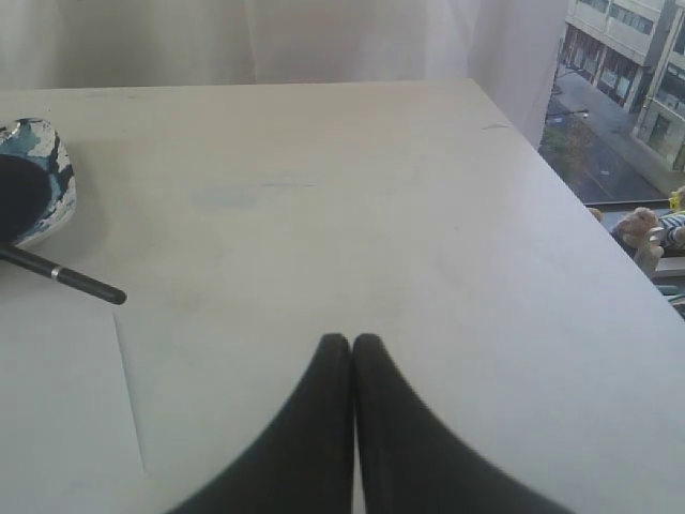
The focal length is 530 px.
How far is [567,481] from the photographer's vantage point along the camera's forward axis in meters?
0.26

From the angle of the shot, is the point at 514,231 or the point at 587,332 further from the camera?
the point at 514,231

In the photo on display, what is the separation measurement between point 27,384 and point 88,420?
49mm

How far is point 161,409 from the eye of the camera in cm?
28.8

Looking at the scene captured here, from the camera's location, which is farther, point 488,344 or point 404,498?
point 488,344

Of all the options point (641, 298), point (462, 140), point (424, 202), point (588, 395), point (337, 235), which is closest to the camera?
point (588, 395)

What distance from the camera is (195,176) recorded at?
497 mm

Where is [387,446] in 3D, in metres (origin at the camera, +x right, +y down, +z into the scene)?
(0.007, 0.030, 0.075)

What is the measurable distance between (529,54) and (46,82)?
27.07 inches

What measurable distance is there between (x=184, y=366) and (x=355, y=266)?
0.14 meters

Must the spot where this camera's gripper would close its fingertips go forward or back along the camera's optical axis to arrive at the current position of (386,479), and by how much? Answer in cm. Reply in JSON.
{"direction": "back", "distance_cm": 5.4}

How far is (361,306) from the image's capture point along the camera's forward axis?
35.5 centimetres

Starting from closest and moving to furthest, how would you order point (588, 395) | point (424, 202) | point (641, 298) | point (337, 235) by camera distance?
point (588, 395), point (641, 298), point (337, 235), point (424, 202)

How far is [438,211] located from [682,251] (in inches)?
45.74

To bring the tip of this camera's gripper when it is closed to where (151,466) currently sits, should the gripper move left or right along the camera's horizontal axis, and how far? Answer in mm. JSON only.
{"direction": "left", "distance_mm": 95}

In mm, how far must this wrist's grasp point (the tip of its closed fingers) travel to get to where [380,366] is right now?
23

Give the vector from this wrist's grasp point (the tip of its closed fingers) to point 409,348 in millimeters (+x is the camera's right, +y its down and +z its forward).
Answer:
(40, 37, 204)

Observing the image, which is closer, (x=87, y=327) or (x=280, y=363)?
(x=280, y=363)

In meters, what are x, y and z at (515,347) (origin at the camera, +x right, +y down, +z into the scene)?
(0.107, 0.070, 0.327)

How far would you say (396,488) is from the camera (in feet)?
0.21

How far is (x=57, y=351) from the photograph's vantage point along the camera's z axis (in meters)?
0.32

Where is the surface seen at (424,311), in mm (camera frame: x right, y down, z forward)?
(55, 51, 351)

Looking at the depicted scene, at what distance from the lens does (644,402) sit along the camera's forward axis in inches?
11.60

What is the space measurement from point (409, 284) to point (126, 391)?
192 mm

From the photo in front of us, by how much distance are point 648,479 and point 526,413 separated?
0.06m

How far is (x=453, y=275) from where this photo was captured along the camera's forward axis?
38.1 centimetres

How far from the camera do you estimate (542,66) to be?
2.566 ft
